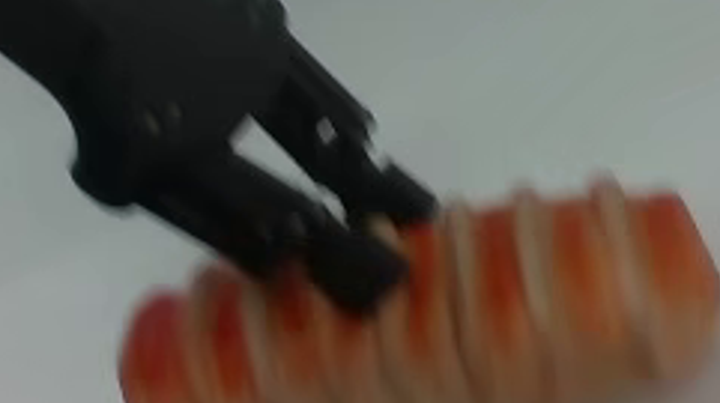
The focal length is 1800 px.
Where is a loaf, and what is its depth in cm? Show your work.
Pixel: (431, 317)
Edge pixels: (124, 389), (716, 271)
Size in the image = √((716 - 124)² + (389 - 271)²) = 604 px
Physical size ≈ 14.5 cm
Distance from the camera = focal length · physical size / size in the image = 1800 · 14.5 / 604 = 43.2 cm
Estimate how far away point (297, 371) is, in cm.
42.4
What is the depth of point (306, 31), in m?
0.725
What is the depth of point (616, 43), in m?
0.633
